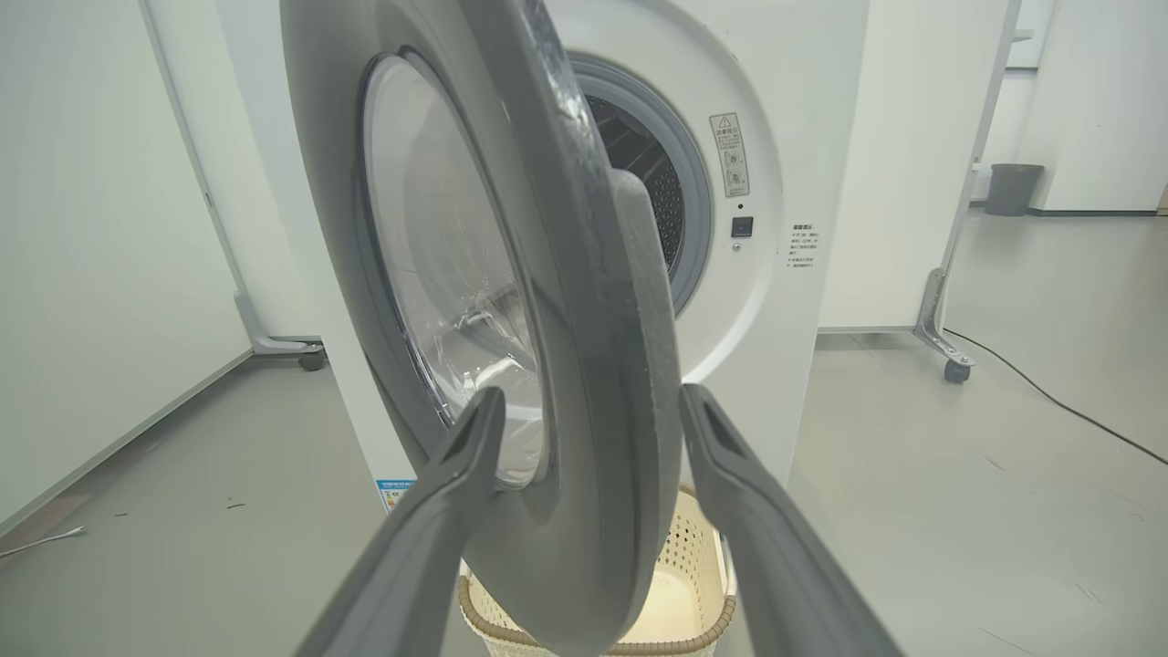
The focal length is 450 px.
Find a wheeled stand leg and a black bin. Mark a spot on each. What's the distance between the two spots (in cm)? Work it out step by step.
Wheeled stand leg: pixel (926, 331), depth ≈ 115.2 cm
Black bin: pixel (1016, 176), depth ≈ 247.0 cm
Gap across the image ≈ 188.2 cm
Depth gap = 247.0 − 115.2 = 131.8 cm
Distance = √(gap across the image² + depth gap²) = √(188.2² + 131.8²) = 229.8 cm
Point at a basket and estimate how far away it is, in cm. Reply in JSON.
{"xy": [691, 603], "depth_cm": 57.9}
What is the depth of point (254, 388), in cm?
116.9
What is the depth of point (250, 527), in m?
0.736
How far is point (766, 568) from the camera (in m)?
0.065
